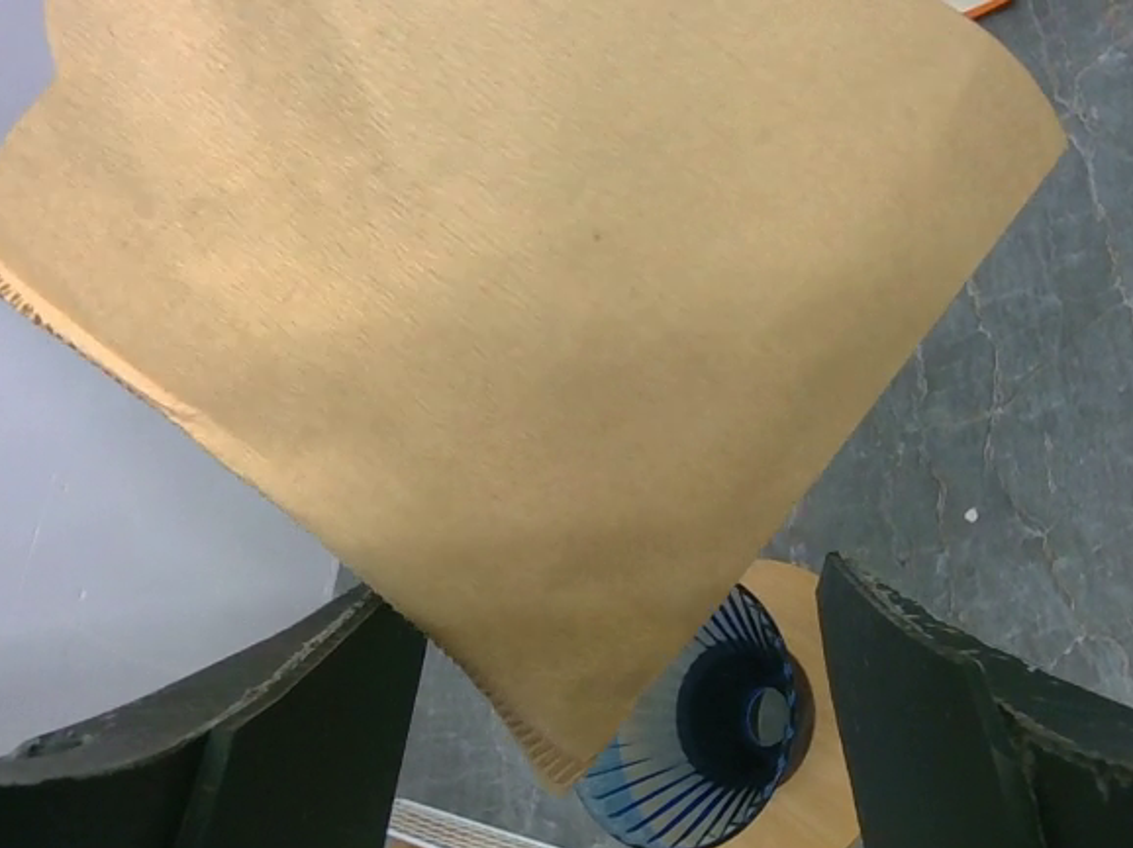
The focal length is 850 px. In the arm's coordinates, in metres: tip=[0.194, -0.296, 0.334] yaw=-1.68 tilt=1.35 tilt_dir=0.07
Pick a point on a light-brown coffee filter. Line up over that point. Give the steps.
Light-brown coffee filter: pixel (518, 259)
Where the gripper would land: (622, 577)
Error right in the image ≈ 0.028 m, after correcting for the viewing angle (in raw pixels, the point is left of the landing spot)
Error up in the image ≈ 0.023 m
Image right, in the arm's axes = (cos(yaw), sin(yaw)) = (cos(-1.68), sin(-1.68)) = (-0.109, -0.994)
Image up, in the arm's axes = (-sin(yaw), cos(yaw)) = (0.994, -0.109)
Move = error right * image right + error up * image up = 0.028 * (-0.109, -0.994) + 0.023 * (0.994, -0.109) = (0.020, -0.030) m
Goal = tip + move = (0.194, -0.296) + (0.020, -0.030) = (0.214, -0.326) m
Distance to move = sqrt(0.020^2 + (-0.030)^2) = 0.036 m
Lined up to begin with (within 0.02 m)? 0.036 >= 0.02, so no
